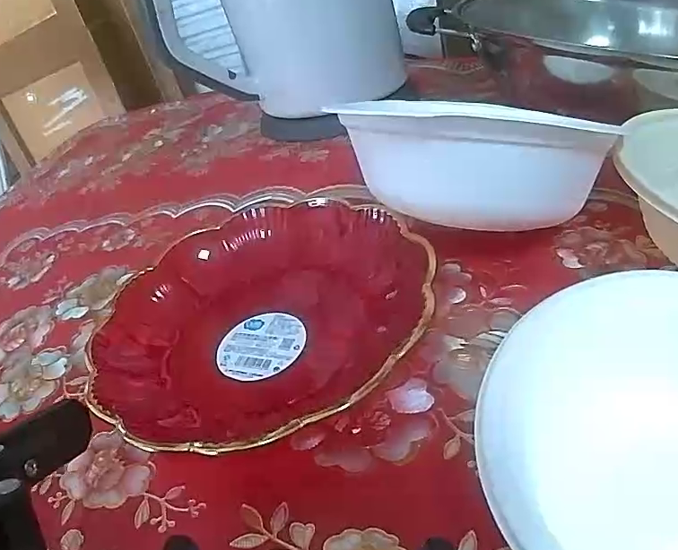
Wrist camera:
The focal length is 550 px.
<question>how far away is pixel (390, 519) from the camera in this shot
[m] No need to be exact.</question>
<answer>around 0.17m</answer>
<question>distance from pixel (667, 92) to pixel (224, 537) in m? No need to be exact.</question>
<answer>around 0.33m</answer>
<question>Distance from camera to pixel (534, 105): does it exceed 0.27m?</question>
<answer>yep</answer>
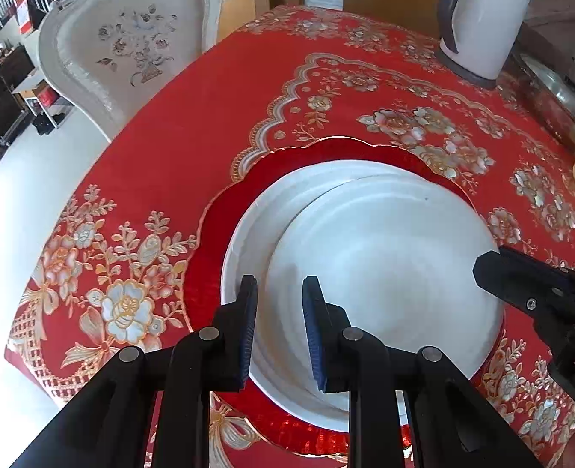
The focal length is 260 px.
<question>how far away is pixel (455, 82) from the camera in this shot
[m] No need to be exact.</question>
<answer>around 0.32m</answer>
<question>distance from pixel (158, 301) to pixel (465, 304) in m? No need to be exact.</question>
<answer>around 0.20m</answer>
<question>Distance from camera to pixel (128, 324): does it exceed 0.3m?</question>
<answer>nope</answer>
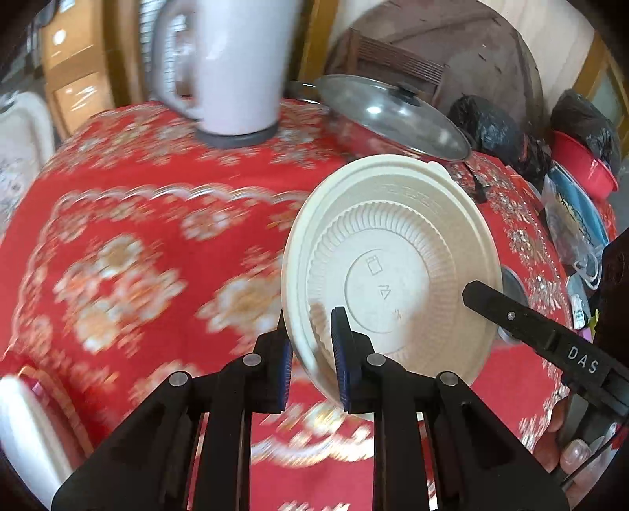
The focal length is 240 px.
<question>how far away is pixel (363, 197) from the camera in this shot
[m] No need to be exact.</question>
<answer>around 0.14m</answer>
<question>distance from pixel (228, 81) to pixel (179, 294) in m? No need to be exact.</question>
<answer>around 0.25m</answer>
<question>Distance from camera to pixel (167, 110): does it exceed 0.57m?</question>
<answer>nope</answer>
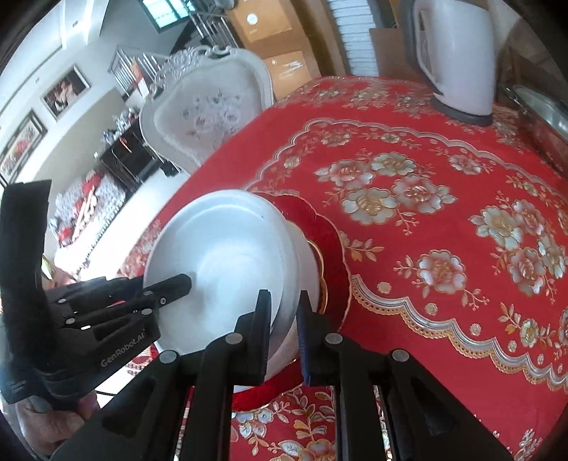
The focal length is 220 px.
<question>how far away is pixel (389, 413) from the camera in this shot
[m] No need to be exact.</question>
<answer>around 0.05m</answer>
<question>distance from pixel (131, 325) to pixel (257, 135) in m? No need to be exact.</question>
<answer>around 0.40m</answer>
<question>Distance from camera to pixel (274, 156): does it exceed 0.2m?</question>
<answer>yep</answer>
